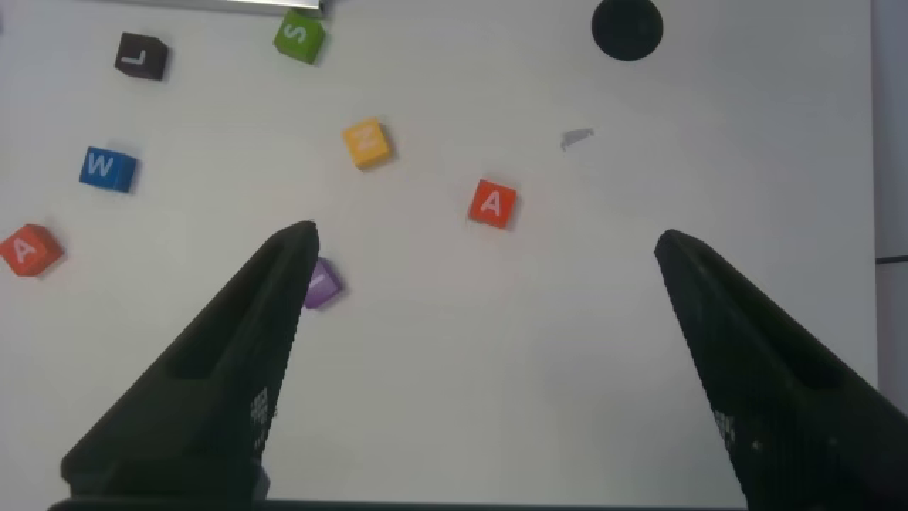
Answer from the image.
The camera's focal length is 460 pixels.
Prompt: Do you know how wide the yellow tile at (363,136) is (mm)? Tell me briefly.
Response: 28 mm or so.

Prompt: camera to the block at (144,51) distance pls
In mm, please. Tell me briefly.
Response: That's 359 mm.

